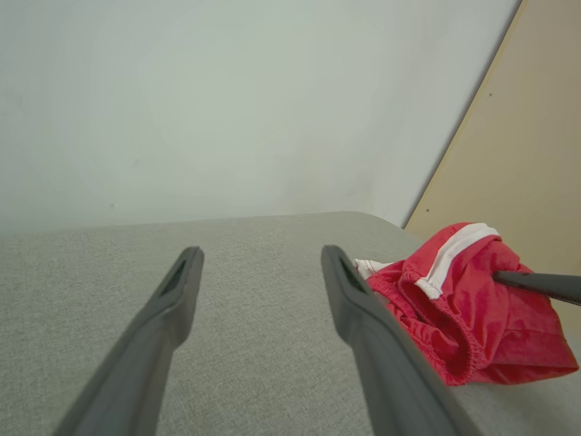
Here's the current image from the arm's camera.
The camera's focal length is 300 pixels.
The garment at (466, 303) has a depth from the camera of 28cm.
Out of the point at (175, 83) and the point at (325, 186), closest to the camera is the point at (175, 83).
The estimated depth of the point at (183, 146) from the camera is 58cm.
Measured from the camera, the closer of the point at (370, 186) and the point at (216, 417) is the point at (216, 417).
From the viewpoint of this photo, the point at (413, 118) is 109cm away.
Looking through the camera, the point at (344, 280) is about 9cm away.
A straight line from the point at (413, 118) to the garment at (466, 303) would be 96cm long.
